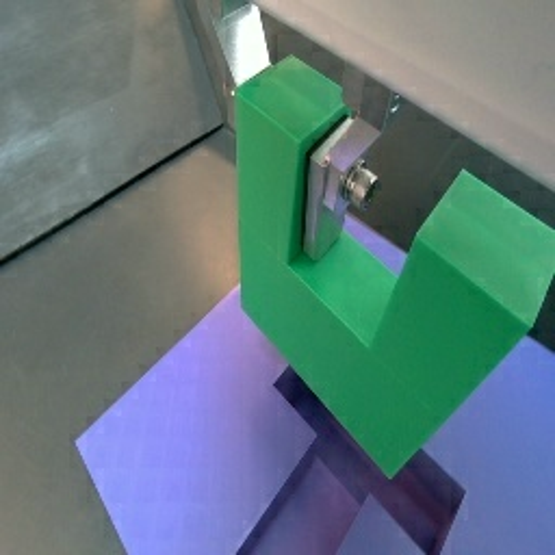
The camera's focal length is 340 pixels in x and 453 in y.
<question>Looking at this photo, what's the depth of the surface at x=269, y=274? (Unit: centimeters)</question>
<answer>It's about 15.8 centimeters away.</answer>
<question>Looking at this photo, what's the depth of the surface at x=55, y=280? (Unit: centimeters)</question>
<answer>It's about 33.4 centimeters away.</answer>
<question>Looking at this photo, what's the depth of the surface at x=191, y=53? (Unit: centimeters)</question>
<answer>It's about 47.0 centimeters away.</answer>
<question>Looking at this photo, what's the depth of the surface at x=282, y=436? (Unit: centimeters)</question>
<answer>It's about 18.9 centimeters away.</answer>
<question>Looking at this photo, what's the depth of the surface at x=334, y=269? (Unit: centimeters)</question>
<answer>It's about 14.5 centimeters away.</answer>
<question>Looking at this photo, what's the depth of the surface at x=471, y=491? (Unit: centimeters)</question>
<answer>It's about 17.0 centimeters away.</answer>
